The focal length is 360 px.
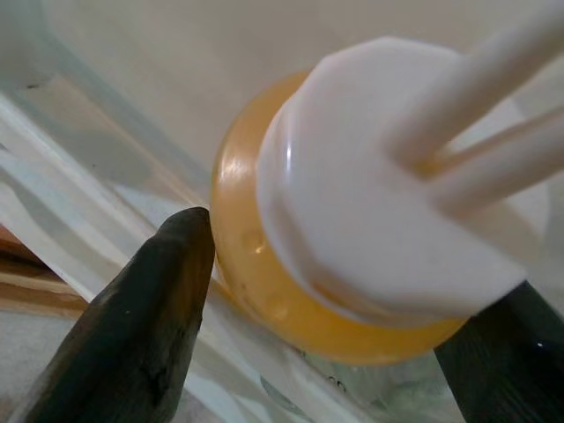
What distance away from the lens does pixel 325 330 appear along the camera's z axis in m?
0.06

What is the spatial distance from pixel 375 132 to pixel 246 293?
3.7 centimetres

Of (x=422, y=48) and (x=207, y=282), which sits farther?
(x=207, y=282)

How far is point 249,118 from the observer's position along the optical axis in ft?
0.23

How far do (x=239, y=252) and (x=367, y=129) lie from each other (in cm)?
3.1

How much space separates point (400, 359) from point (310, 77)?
5.4 centimetres

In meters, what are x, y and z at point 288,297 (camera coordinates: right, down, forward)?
(0.001, 0.016, 0.063)

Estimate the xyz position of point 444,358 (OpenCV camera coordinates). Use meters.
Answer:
(0.036, 0.033, 0.078)

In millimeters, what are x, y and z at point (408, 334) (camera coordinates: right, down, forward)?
(23, 24, 66)

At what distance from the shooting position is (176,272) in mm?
66

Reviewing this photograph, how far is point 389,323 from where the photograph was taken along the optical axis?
0.06 meters

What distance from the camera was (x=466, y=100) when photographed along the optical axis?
0.185 ft

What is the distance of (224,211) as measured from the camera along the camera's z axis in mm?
67

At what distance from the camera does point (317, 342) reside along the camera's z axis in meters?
0.07

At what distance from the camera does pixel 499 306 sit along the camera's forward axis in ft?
0.21

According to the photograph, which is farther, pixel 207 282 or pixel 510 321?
pixel 207 282

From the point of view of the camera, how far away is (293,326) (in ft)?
0.21

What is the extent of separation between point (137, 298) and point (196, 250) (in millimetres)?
17

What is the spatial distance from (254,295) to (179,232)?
2.3cm

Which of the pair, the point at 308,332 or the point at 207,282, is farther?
the point at 207,282
